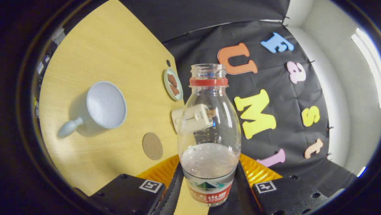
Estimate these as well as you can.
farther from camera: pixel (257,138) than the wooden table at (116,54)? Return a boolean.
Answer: true
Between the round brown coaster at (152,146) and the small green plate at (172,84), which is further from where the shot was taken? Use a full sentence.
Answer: Given the small green plate at (172,84) and the round brown coaster at (152,146), the farther one from the lens is the small green plate.
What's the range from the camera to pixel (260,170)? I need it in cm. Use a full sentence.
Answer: Measured from the camera, pixel (260,170) is 8.5 centimeters away.
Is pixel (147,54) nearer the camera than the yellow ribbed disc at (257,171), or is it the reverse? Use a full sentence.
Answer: Of pixel (147,54) and the yellow ribbed disc at (257,171), the shallower in depth is the yellow ribbed disc at (257,171).
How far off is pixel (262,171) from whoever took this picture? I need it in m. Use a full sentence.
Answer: The z-distance from the camera to pixel (262,171) is 0.083 meters.
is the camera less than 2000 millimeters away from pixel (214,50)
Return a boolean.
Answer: true
